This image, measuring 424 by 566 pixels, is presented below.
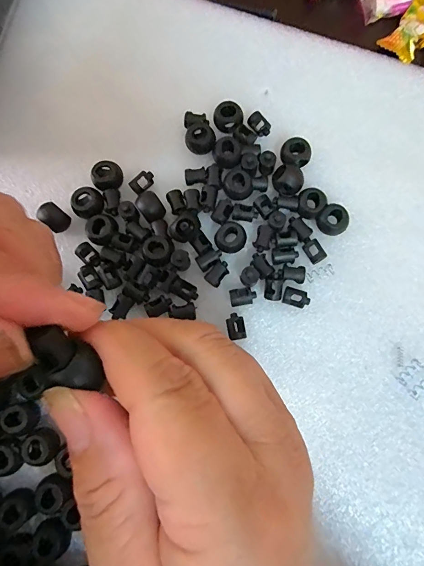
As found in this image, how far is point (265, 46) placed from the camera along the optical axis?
0.236m

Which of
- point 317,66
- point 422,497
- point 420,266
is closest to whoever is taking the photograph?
point 422,497

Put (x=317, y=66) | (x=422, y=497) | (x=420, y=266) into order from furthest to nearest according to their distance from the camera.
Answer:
(x=317, y=66), (x=420, y=266), (x=422, y=497)

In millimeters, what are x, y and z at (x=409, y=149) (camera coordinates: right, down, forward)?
(125, -84, 223)

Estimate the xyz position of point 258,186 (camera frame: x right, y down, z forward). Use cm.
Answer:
(2.8, -5.7, 21.3)

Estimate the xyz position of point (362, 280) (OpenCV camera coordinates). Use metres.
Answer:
(0.088, -0.001, 0.210)

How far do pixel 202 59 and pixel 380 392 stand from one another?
0.752 ft

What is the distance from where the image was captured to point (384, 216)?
0.708 feet

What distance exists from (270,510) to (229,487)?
0.039 feet

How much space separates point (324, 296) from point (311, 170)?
0.078 meters

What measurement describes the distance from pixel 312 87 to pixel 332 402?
19.5 cm

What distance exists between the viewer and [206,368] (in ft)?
0.353

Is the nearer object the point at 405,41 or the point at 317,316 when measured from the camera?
the point at 317,316

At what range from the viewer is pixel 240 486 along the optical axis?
87mm

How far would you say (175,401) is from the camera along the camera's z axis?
9.3 cm

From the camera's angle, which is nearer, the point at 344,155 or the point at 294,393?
the point at 294,393

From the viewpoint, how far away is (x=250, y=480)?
90 mm

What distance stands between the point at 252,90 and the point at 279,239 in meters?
0.104

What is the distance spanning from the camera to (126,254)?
210mm

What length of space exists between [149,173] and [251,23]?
12.7cm

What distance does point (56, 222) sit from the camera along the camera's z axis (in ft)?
0.698

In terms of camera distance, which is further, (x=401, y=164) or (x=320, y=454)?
(x=401, y=164)

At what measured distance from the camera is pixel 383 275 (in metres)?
0.211
